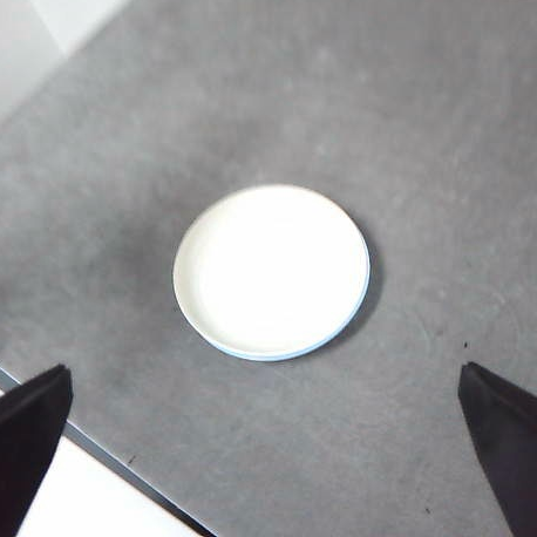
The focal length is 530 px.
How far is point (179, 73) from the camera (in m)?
0.812
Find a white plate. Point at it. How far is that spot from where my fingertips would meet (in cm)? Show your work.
Where the fingertips would meet: pixel (269, 380), depth ≈ 12.3 cm
White plate: pixel (272, 270), depth ≈ 56.6 cm
Ahead = object depth - fingertip depth = 56.6 - 12.3 = 44.3 cm
Right of the fingertips ≈ 0.7 cm
Down from the fingertips ≈ -1.2 cm
Total distance = sqrt(ahead^2 + right^2 + down^2) = sqrt(44.3^2 + 0.7^2 + (-1.2)^2) = 44.3 cm
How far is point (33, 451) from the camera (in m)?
0.106
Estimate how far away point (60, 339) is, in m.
0.593
